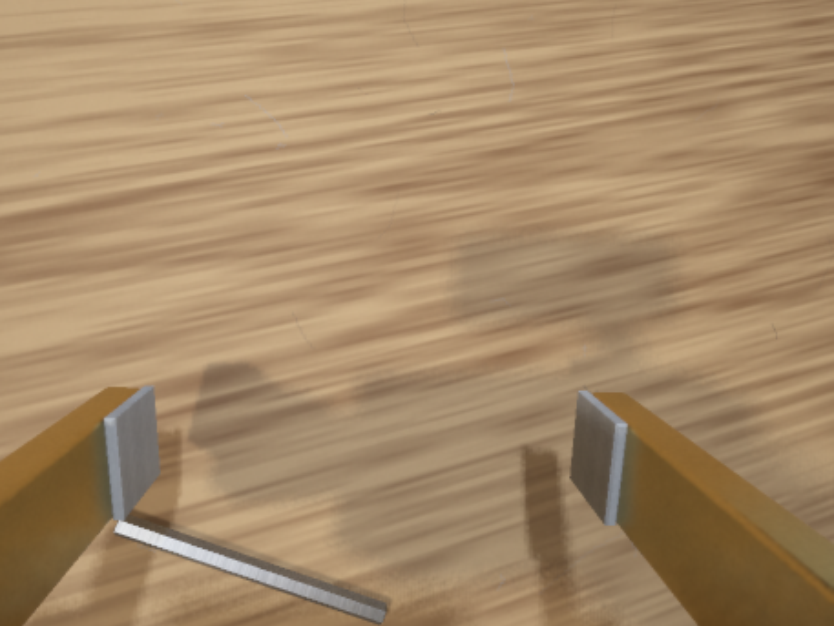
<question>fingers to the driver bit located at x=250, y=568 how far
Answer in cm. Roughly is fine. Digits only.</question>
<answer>5</answer>
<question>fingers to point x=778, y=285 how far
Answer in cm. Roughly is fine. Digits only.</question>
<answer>17</answer>
